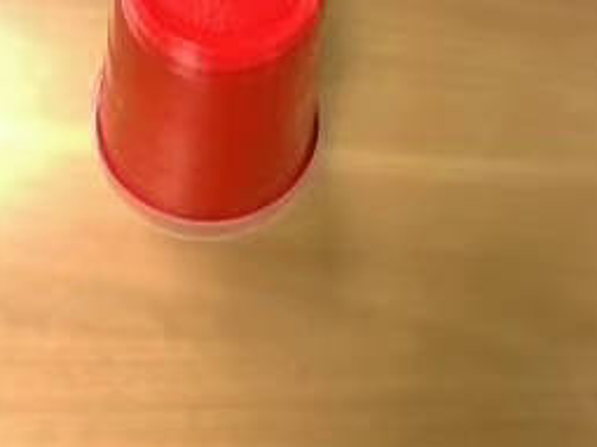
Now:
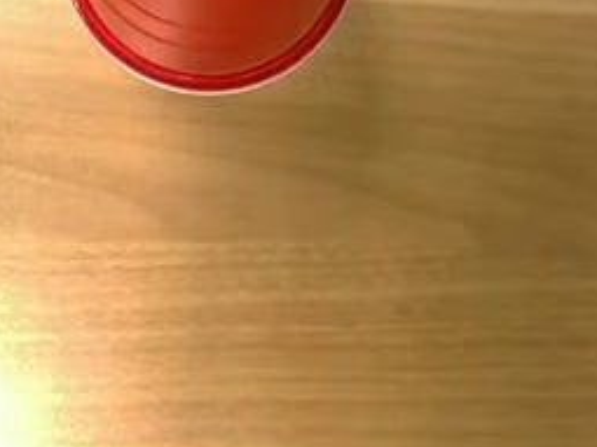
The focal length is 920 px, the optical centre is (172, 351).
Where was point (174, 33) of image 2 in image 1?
[179, 178]
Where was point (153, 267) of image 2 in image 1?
[158, 365]
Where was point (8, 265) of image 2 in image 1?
[41, 361]
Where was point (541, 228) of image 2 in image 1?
[475, 335]
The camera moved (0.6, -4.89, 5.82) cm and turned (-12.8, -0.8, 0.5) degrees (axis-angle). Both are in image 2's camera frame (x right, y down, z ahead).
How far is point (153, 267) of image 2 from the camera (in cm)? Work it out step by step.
Match in image 1: (158, 365)
Lens distortion: small
Without the rotation = (158, 365) rotated by (12.8, 0.8, -0.5) degrees = (170, 157)
Shift in y = 157 − 267 = -110 px
Pixels from centre = 157 − 351 = -194 px
Depth = (focal length × move down − pixels from centre × move ahead) / shift = (920 × (-4.89) − (-194) × 5.82) / (-110) = (-4498.8 − (-1129.08)) / (-110) = -3369.72 / (-110) = 30.6 cm
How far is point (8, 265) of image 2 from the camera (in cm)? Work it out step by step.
Match in image 1: (41, 361)
Lens distortion: small
Without the rotation = (41, 361) rotated by (12.8, 0.8, -0.5) degrees = (50, 154)
Shift in y = 154 − 265 = -111 px
Pixels from centre = 154 − 351 = -197 px
Depth = (focal length × move down − pixels from centre × move ahead) / shift = (920 × (-4.89) − (-197) × 5.82) / (-111) = (-4498.8 − (-1146.54)) / (-111) = -3352.26 / (-111) = 30.2 cm
